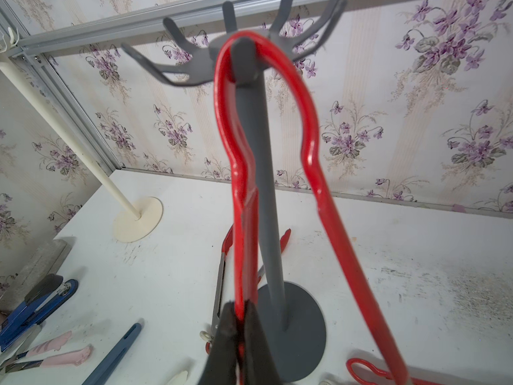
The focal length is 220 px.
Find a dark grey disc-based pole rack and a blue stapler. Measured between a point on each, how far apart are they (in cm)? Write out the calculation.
Dark grey disc-based pole rack: at (304, 342), depth ≈ 35.9 cm
Blue stapler: at (38, 305), depth ≈ 46.8 cm
Offset across the image ≈ 52.5 cm
Depth offset = 46.8 − 35.9 = 10.9 cm
Distance = √(offset across the image² + depth offset²) = √(52.5² + 10.9²) = 53.6 cm
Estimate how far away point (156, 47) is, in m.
0.486
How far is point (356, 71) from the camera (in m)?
0.407
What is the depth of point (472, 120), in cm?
39.4
